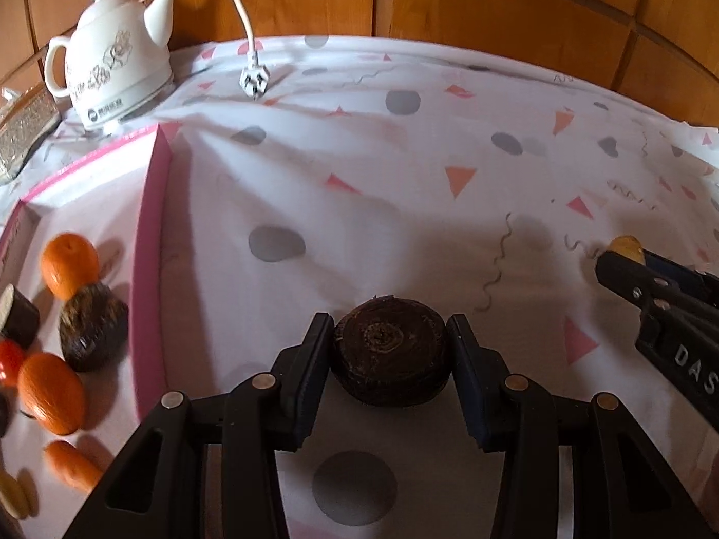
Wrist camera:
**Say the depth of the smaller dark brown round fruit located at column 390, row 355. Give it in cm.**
9.9 cm.

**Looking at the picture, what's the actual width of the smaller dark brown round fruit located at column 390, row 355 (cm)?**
4.0 cm.

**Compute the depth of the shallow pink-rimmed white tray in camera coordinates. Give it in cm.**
18.0 cm.

